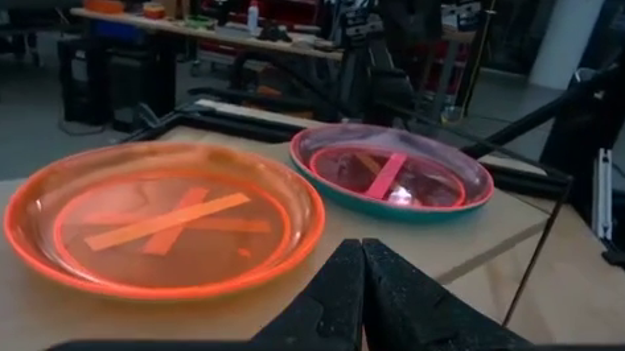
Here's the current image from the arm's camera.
- Which of the two, the surface at 82,144 or the surface at 153,135, is further from the camera?
= surface at 82,144
- How far is the surface at 153,135 from the surface at 23,85 (metres)?
= 3.84
- what depth is the surface at 233,21 at
I need it in metres.
= 3.58
- Depth reading at the surface at 109,190 (metres)?
= 0.26
